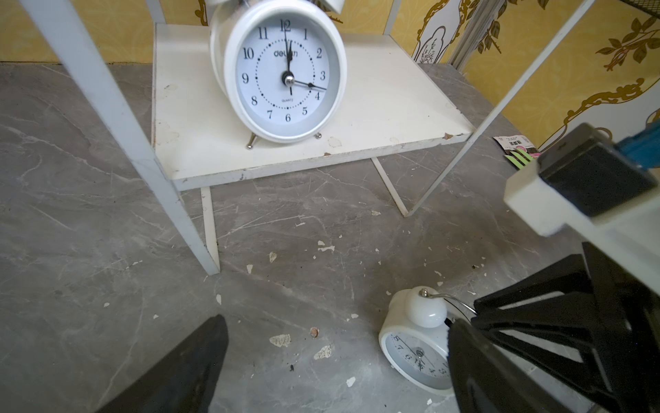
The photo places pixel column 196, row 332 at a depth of 3.2 inches.
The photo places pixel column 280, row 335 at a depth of 9.8 inches.
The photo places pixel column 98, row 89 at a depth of 3.6 inches.
